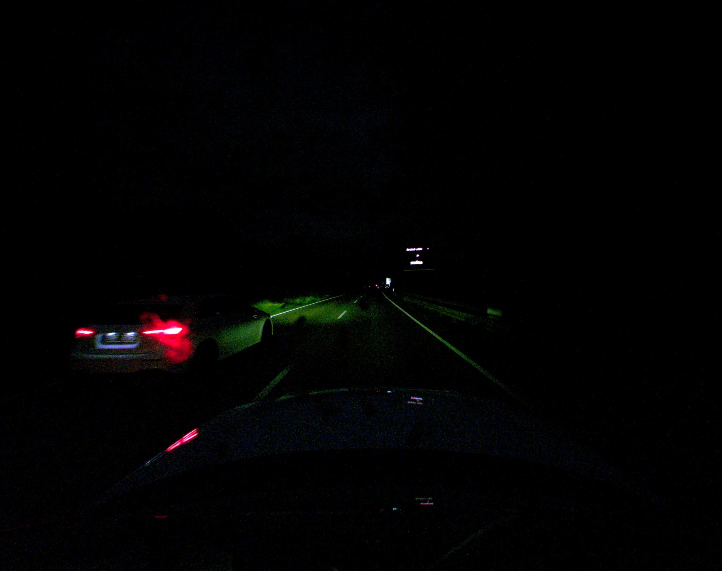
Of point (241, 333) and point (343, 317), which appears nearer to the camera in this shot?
point (241, 333)

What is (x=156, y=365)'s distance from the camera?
3.50m

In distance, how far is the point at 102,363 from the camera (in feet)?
9.72

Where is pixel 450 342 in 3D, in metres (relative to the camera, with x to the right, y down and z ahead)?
(2.25, 1.54, 7.18)

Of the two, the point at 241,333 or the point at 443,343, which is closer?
the point at 241,333

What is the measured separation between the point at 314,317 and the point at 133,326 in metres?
9.75

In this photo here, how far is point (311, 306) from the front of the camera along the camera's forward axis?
20856 mm

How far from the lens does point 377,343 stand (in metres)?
7.15

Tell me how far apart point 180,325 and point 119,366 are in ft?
3.43

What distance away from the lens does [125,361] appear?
3115mm

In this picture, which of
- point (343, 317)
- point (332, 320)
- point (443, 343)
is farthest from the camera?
point (343, 317)

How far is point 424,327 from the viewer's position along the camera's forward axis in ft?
31.7

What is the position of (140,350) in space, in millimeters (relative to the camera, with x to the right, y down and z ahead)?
(-2744, 801, 3284)

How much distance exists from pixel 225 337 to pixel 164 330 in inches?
57.5

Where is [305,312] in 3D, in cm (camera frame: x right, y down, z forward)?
(-359, 165, 1592)

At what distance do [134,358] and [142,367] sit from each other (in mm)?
136

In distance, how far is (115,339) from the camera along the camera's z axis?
10.3 ft

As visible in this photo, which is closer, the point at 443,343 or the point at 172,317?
the point at 172,317

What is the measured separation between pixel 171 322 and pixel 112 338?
789 mm

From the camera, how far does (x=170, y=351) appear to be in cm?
370

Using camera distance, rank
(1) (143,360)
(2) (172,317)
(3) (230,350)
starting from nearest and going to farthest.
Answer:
1. (1) (143,360)
2. (2) (172,317)
3. (3) (230,350)

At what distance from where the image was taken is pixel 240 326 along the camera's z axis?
18.8 ft

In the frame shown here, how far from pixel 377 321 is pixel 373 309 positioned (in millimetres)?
6161
